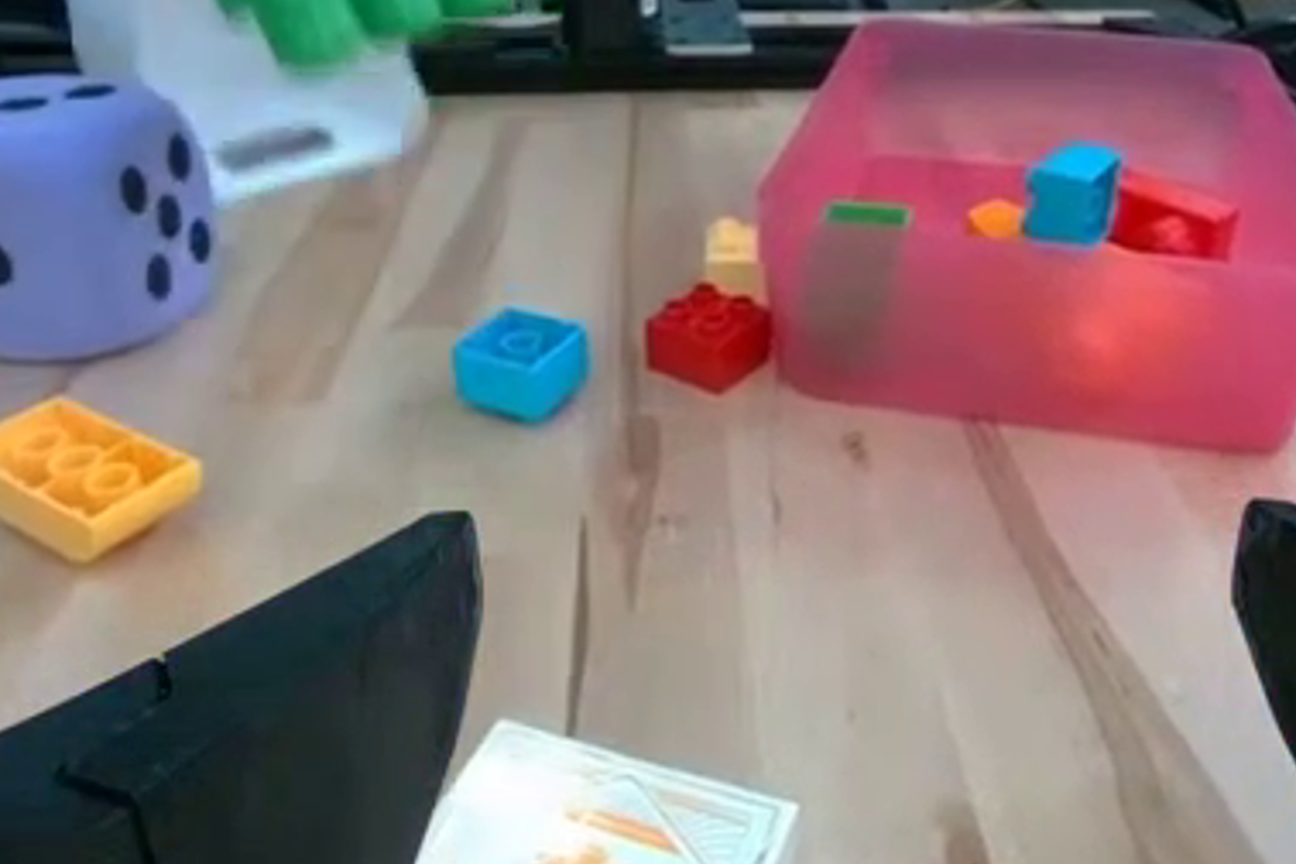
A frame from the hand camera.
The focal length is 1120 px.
**Tell me how wide the small teal brick at x=519, y=361 is. (in mm) A rough figure will do. Tell me briefly.**
43 mm

**What's the spatial distance between the small red brick at x=711, y=334 and the small teal brick at x=519, y=361 in mm? A rough figure will do. Tell me briefly.**
The distance is about 63 mm.

